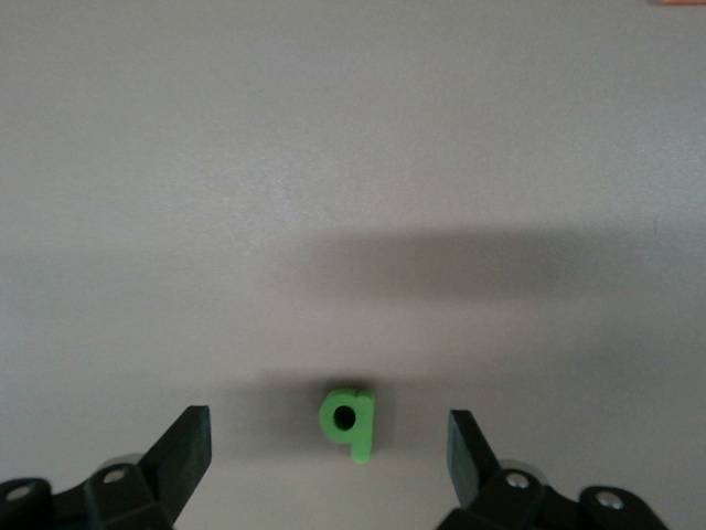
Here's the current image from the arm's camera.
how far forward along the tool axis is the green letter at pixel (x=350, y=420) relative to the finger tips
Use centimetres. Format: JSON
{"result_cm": 3.6}
